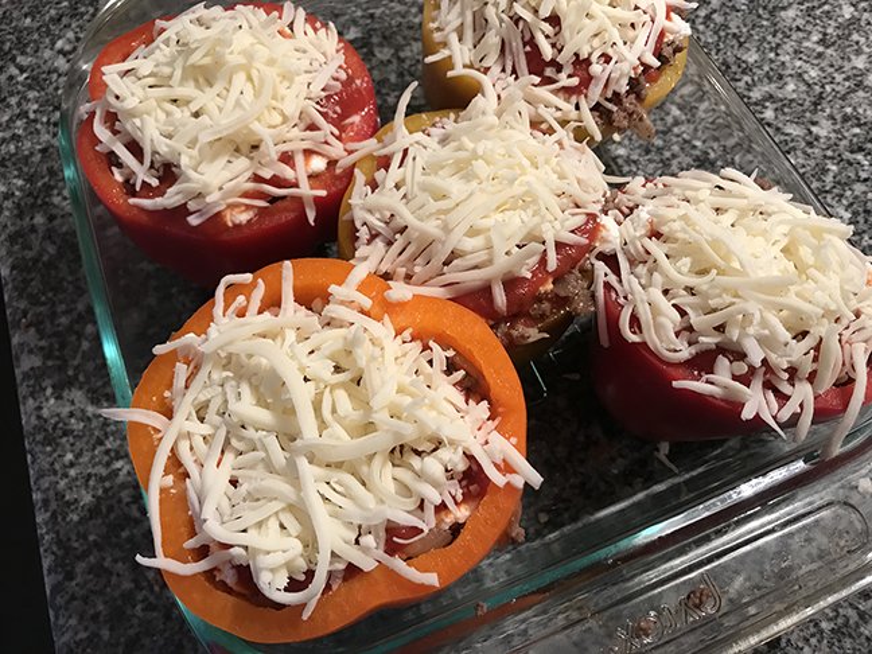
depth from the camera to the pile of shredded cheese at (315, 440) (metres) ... 0.268
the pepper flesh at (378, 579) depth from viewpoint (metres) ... 0.279
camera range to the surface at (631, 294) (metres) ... 0.314
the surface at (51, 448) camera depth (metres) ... 0.357
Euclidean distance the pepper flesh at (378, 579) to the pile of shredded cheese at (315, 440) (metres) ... 0.034
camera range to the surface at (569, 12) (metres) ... 0.344
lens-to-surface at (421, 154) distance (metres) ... 0.323
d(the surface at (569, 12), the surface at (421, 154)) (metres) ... 0.058
